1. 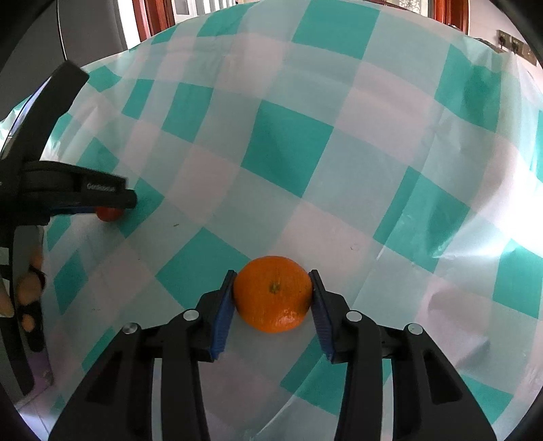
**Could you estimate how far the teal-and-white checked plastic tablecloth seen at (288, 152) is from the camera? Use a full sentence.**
From where the picture was taken, the teal-and-white checked plastic tablecloth seen at (288, 152) is about 14.7 centimetres away.

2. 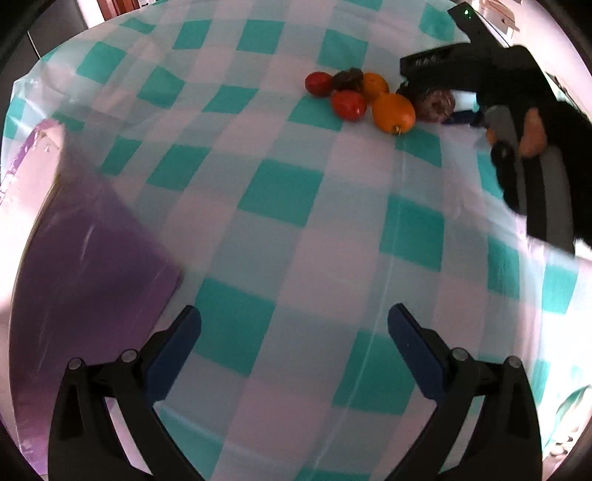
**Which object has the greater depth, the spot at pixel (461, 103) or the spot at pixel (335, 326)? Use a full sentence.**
Of the spot at pixel (461, 103) and the spot at pixel (335, 326), the more distant from the viewpoint is the spot at pixel (461, 103).

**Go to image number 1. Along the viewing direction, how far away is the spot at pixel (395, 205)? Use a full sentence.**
The image puts the spot at pixel (395, 205) at a depth of 12.7 centimetres.

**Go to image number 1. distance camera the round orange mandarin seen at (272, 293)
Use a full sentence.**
Looking through the camera, the round orange mandarin seen at (272, 293) is about 9.3 centimetres away.

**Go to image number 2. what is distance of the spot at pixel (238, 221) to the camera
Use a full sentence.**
Seen from the camera, the spot at pixel (238, 221) lies at a depth of 16.4 centimetres.

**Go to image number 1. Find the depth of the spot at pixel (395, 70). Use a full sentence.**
The camera sees the spot at pixel (395, 70) at a depth of 9.5 centimetres.

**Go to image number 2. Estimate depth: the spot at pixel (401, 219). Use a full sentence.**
The z-distance from the camera to the spot at pixel (401, 219) is 16.3 centimetres.

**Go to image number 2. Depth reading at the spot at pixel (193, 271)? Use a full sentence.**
The spot at pixel (193, 271) is at a depth of 15.1 centimetres.

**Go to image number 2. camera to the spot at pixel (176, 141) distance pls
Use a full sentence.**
The camera sees the spot at pixel (176, 141) at a depth of 20.1 centimetres.

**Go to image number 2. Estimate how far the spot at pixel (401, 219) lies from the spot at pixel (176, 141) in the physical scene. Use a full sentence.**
The straight-line distance between the spot at pixel (176, 141) and the spot at pixel (401, 219) is 22.9 centimetres.

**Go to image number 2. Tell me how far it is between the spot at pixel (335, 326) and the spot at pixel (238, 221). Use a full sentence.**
The spot at pixel (335, 326) and the spot at pixel (238, 221) sit about 10.0 centimetres from each other.

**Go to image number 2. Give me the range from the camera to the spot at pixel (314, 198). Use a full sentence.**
The spot at pixel (314, 198) has a depth from the camera of 17.1 centimetres.

